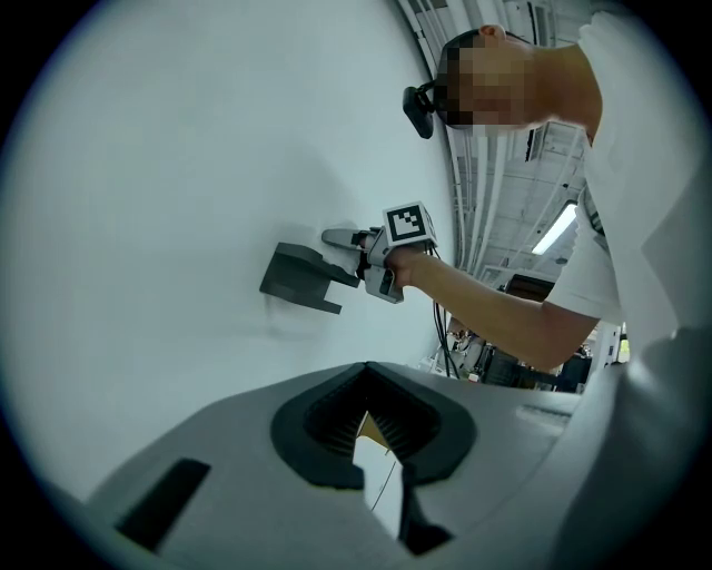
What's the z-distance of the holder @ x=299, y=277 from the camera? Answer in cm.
About 33.6 centimeters.
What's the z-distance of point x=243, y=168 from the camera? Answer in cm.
About 19.8 centimeters.
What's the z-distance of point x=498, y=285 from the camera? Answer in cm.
About 367.4 centimeters.
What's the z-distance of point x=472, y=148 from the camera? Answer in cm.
About 111.6 centimeters.
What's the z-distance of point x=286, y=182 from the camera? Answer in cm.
About 26.4 centimeters.
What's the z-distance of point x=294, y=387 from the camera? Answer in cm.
About 7.2 centimeters.
